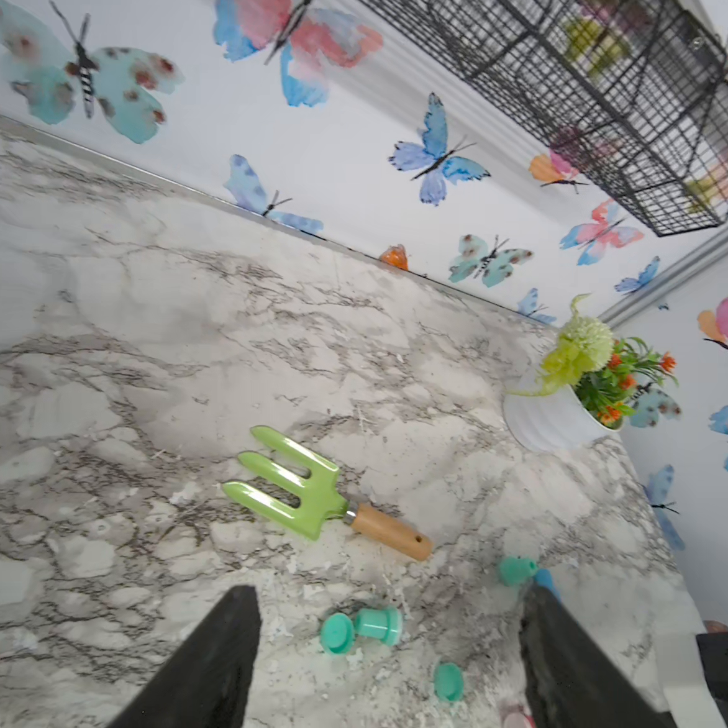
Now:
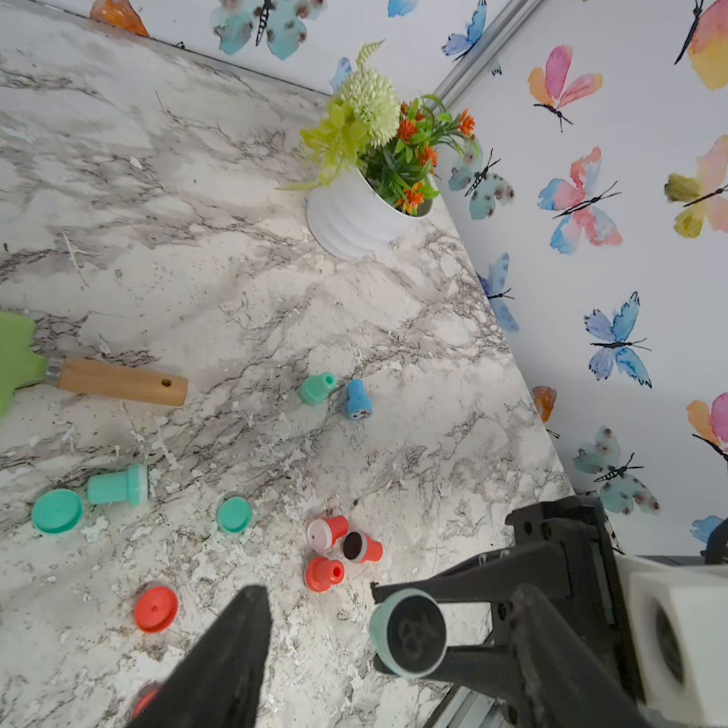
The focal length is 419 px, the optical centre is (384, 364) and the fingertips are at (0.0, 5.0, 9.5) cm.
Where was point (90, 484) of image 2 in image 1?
[361, 615]
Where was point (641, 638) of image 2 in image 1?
out of view
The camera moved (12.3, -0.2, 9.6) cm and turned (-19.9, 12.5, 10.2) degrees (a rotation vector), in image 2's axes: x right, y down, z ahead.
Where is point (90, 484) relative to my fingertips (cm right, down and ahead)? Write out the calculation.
In image 1: (361, 615)
Lens distortion: small
With the camera's turn undone = (361, 615) rotated by (19.9, -12.5, -10.2) degrees = (304, 457)
Parallax in x = 304 − 90 = 214 px
Pixels from centre = 304 − 384 = -80 px
Depth = (focal length × move right − pixels from centre × move ahead) ÷ parallax = (419 × 12.3 − (-80) × 9.6) ÷ 214 = (5153.7 − (-768)) ÷ 214 = 5921.7 ÷ 214 = 27.7 cm
Right of the camera ≈ -19.6 cm
Down from the camera ≈ 7.4 cm
Offset = (right, down, depth) − fingertips = (-19.6, 7.4, 27.7) − (0.0, 5.0, 9.5) = (-19.6, 2.4, 18.2) cm
Is that point where the fingertips would close? no
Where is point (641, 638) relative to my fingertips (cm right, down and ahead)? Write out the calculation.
In image 1: out of view, so can't triangulate
Estimated depth ≈ 13.2 cm
Right of the camera ≈ 8.1 cm
Down from the camera ≈ 8.1 cm
Offset = (right, down, depth) − fingertips = (8.1, 8.1, 13.2) − (0.0, 5.0, 9.5) = (8.1, 3.1, 3.7) cm
Is that point where the fingertips would close? no
